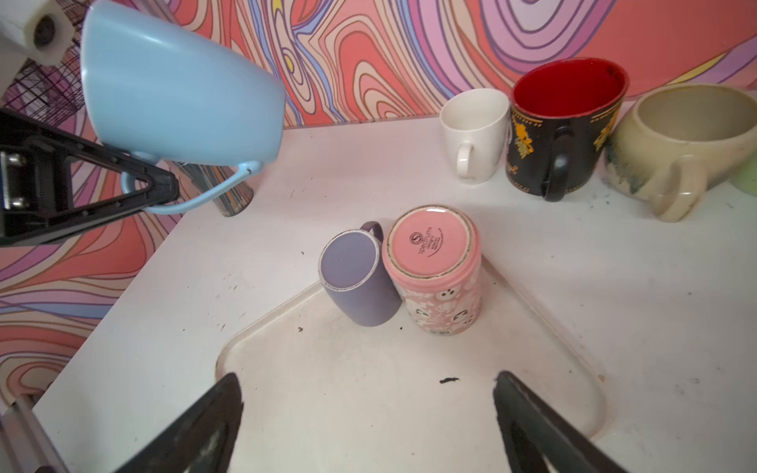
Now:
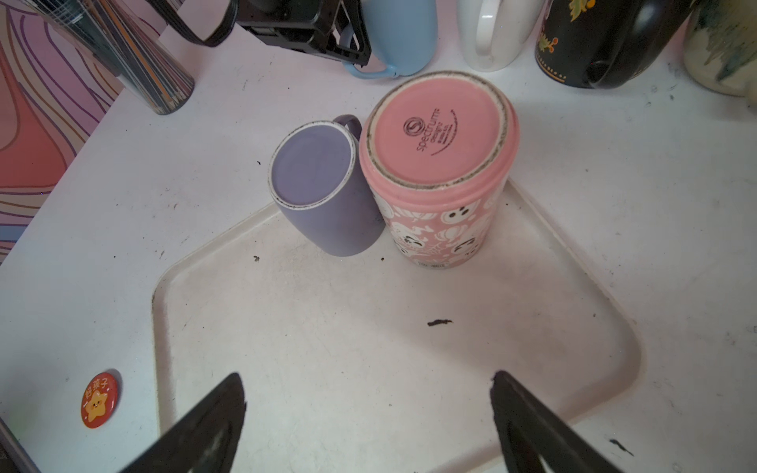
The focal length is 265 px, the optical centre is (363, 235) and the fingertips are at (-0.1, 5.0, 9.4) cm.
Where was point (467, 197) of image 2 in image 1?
[452, 282]
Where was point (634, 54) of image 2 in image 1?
[558, 183]
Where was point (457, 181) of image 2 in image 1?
[444, 273]
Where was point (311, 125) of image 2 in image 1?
[348, 232]
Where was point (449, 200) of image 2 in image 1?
[440, 285]
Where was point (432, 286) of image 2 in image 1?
[441, 349]
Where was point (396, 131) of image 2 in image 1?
[405, 241]
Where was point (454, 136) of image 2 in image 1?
[441, 244]
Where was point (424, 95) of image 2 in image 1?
[421, 219]
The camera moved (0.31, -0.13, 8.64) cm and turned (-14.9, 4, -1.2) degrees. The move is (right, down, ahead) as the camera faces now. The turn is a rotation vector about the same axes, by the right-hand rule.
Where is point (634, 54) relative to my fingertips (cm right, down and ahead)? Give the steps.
Same point in image 1: (558, 183)
Lens distortion: small
Without the rotation = (558, 183) rotated by (14.9, -4, 1.2) degrees = (548, 115)
Shift in x = 548 - 634 = -86 px
Pixels from centre = 548 - 363 = 185 px
Depth = (focal length * move right - pixels from centre * move ahead) / shift = (265 * 0.31 - 185 * 8.64) / (-86) = (82.15 - 1598.4) / (-86) = -1516.25 / (-86) = 17.6 cm
Right of the camera ~ 18.1 cm
Down from the camera ~ -11.2 cm
From the fingertips = (right, down, depth) - fingertips = (18.1, -11.2, 17.6) - (-0.1, 5.0, 9.4) = (18.2, -16.2, 8.2) cm
Is that point where the fingertips would close? no
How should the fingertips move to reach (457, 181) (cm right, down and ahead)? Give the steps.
Same point in image 1: (444, 273)
Lens distortion: small
Without the rotation = (444, 273) rotated by (14.9, -4, 1.2) degrees = (424, 205)
Shift in x = 424 - 457 = -33 px
Pixels from centre = 424 - 363 = 61 px
Depth = (focal length * move right - pixels from centre * move ahead) / shift = (265 * 0.31 - 61 * 8.64) / (-33) = (82.15 - 527.04) / (-33) = -444.89 / (-33) = 13.5 cm
Right of the camera ~ 4.8 cm
Down from the camera ~ -2.6 cm
From the fingertips = (right, down, depth) - fingertips = (4.8, -2.6, 13.5) - (-0.1, 5.0, 9.4) = (4.9, -7.6, 4.1) cm
Is that point where the fingertips would close? no
